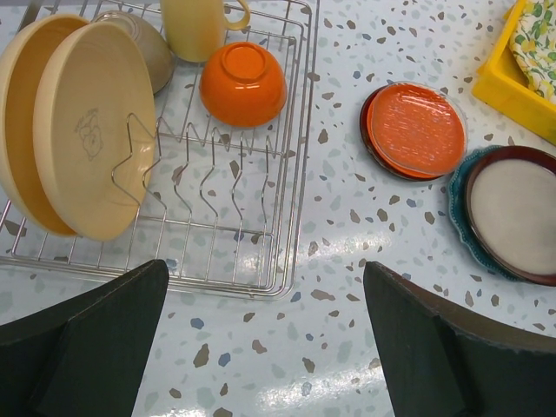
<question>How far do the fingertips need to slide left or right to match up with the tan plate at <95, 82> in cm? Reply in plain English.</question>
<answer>The left/right displacement of the tan plate at <95, 82> relative to the tool tip is 16.3 centimetres to the left.</answer>
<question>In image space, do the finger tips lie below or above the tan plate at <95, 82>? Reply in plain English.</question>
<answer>In the image, the finger tips are below the tan plate at <95, 82>.</answer>
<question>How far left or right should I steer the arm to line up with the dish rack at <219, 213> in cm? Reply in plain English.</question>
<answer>I need to move sideways to line up with the dish rack at <219, 213>, and the move is 7.2 centimetres to the left.</answer>
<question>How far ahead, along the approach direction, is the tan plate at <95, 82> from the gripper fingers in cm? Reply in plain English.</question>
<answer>The along-axis distance from the fingertips to the tan plate at <95, 82> works out to 21.3 centimetres.</answer>
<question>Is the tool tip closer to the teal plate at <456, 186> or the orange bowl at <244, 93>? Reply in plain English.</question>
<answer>Of the teal plate at <456, 186> and the orange bowl at <244, 93>, the one closer to the gripper's fingertips is the orange bowl.</answer>
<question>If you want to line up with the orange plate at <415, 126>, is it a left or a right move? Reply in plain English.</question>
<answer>The side of the gripper that the orange plate at <415, 126> is on is the right.</answer>
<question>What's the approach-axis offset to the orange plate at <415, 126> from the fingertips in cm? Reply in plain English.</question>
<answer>In the pointing direction, the distance still to close between the jaws and the orange plate at <415, 126> is 34.0 centimetres.</answer>
